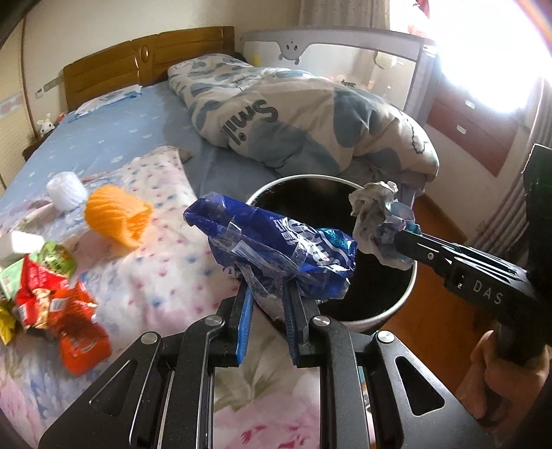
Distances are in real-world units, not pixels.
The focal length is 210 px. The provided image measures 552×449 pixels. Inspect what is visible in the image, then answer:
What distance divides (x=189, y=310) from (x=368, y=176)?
468mm

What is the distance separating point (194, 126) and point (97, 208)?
544 mm

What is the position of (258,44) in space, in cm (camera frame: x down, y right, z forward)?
(-149.4, -6.0, 127.0)

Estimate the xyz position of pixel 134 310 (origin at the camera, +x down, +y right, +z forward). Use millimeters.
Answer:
(77, -122, 159)

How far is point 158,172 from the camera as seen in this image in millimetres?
313

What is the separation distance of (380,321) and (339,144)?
31.5 centimetres

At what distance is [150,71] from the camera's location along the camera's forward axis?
137.9 cm

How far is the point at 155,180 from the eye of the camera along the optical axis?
297 mm

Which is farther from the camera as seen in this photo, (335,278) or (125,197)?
(125,197)

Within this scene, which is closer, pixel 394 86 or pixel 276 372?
pixel 276 372

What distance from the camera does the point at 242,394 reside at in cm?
12.0

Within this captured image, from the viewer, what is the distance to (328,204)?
29.2cm

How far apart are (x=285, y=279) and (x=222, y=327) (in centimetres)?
4.3

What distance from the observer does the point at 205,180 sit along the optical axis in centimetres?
39.3

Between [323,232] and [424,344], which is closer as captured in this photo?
[323,232]

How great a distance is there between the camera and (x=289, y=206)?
0.928 ft

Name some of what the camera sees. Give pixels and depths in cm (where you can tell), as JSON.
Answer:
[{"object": "grey crib rail", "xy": [344, 38]}, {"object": "crumpled blue plastic wrapper", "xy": [276, 248], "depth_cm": 10.4}, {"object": "flowered blanket", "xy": [162, 276], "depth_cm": 18.6}, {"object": "bed", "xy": [114, 137], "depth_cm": 63.6}, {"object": "white foam net", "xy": [65, 189]}, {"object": "orange foam net", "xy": [117, 217]}]

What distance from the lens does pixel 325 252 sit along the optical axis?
11.1 centimetres
